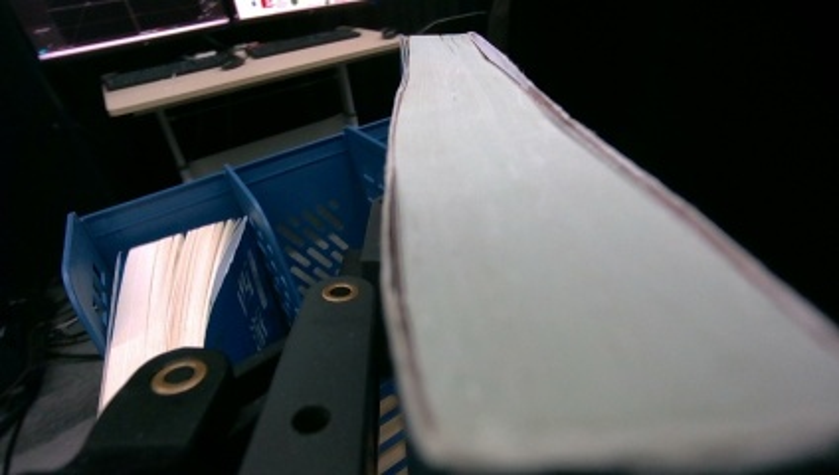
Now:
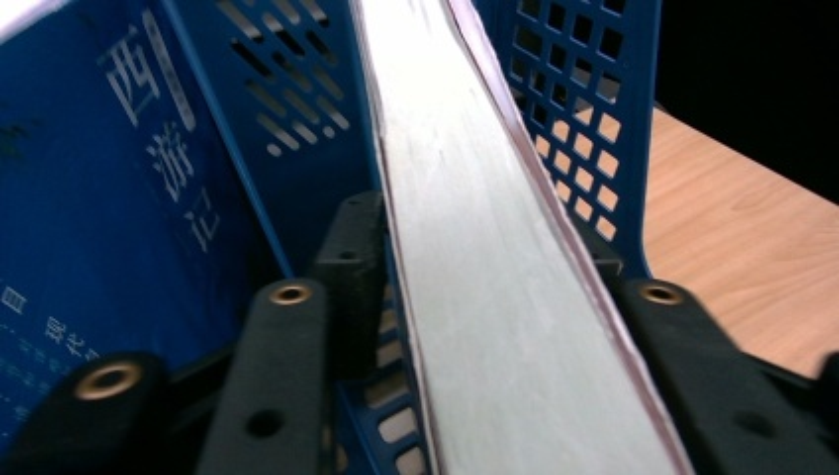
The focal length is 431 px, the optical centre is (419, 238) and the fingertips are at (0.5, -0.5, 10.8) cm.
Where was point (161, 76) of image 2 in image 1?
[255, 284]
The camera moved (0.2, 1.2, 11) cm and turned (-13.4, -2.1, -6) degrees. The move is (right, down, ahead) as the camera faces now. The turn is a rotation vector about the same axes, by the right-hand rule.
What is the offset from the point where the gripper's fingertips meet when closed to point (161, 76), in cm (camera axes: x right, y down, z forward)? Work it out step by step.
Match in image 1: (255, 284)
Lens distortion: small
Without the rotation = (255, 284) rotated by (13.4, 2.1, 6) degrees = (273, 166)
Disparity in x = 273 - 161 = 112 px
Pixels from centre = 273 - 419 = -146 px
Depth = (focal length · move right - pixels from centre · move ahead) / disparity = (431 · 0.2 - (-146) · 11) / 112 = (86.2 - (-1606)) / 112 = 1692.2 / 112 = 15.1 cm
Right of the camera = (x - centre x) · depth / focal length = (161 - 419) · 15.1 / 431 = -9.0 cm
Down from the camera = (y - centre y) · depth / focal length = (76 - 238) · 15.1 / 431 = -5.7 cm
Offset = (right, down, depth) - fingertips = (-9.0, -5.7, 15.1) - (0.5, -0.5, 10.8) = (-9.5, -5.2, 4.3) cm
Between the fingers? no
